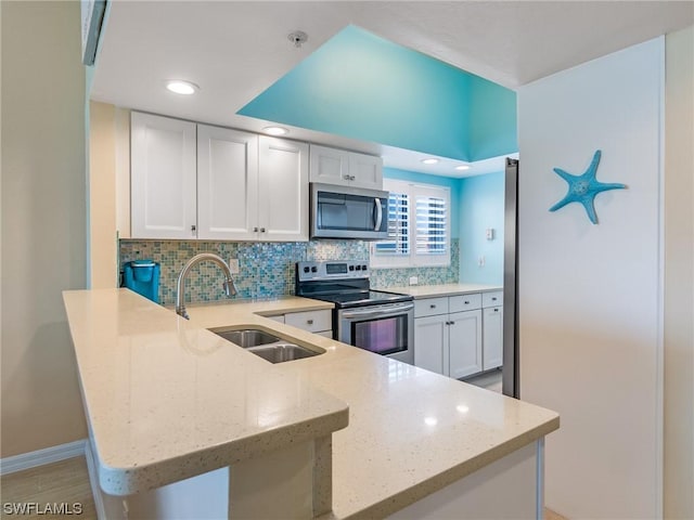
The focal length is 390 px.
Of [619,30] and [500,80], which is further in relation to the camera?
[500,80]

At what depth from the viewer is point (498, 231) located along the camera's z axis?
4.24m

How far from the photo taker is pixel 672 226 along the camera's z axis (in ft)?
5.16

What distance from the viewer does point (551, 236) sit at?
1988mm

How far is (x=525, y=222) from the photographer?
210 cm

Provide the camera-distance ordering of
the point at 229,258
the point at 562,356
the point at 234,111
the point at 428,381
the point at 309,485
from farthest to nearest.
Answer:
the point at 229,258, the point at 234,111, the point at 562,356, the point at 428,381, the point at 309,485

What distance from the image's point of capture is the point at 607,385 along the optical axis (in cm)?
177

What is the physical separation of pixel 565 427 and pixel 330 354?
1.32 meters

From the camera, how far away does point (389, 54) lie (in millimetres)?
3393

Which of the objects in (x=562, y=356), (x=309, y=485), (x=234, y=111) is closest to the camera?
(x=309, y=485)

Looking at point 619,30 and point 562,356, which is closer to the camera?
point 619,30

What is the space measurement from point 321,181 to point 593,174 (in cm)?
191

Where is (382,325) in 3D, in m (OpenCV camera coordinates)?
(0.28, 0.51, 3.03)

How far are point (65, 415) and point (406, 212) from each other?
3.35m

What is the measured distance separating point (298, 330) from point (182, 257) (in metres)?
1.46

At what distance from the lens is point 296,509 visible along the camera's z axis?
1.70 feet

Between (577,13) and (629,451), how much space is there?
182 centimetres

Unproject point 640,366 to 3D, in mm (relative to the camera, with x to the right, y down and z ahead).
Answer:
(1257, 458, 1662)

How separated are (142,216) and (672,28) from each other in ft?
9.12

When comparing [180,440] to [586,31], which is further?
[586,31]

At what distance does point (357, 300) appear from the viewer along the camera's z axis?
2.95 m

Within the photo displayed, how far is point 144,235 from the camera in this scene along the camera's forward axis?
2402 mm

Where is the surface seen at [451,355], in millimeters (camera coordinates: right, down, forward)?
(979, 898, 3629)
